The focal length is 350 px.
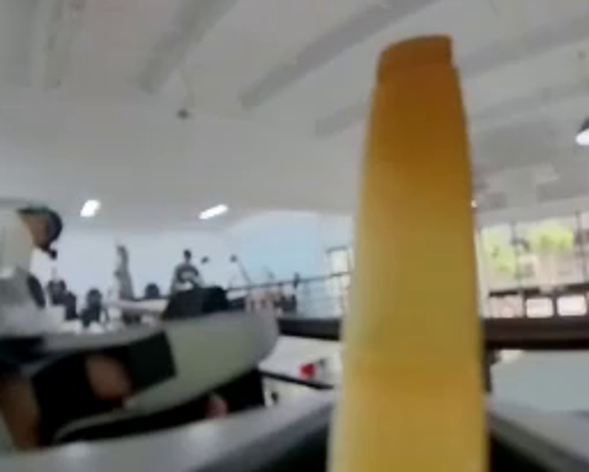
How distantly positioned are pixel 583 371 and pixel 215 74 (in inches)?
183.81

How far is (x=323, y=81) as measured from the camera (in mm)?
4322

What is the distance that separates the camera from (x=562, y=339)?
512 millimetres

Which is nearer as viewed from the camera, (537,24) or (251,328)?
(251,328)

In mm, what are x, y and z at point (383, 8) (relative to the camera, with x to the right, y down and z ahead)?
(790, -2347, 3077)

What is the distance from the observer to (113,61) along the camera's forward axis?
3.621 m

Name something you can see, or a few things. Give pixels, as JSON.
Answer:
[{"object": "slice", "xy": [406, 339]}]

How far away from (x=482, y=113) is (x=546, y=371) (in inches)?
173.06

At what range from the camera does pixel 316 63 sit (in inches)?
151.71

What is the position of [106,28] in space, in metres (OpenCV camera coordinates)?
(-1.917, -1.941, 3.062)

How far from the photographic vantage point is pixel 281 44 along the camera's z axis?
3.689 metres

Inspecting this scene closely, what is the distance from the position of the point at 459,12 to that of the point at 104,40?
360.5cm

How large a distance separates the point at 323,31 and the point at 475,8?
1632mm

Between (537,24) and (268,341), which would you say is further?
(537,24)

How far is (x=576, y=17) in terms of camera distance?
252.7 cm

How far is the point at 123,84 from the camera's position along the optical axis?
13.561 feet

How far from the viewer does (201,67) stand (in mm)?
3963
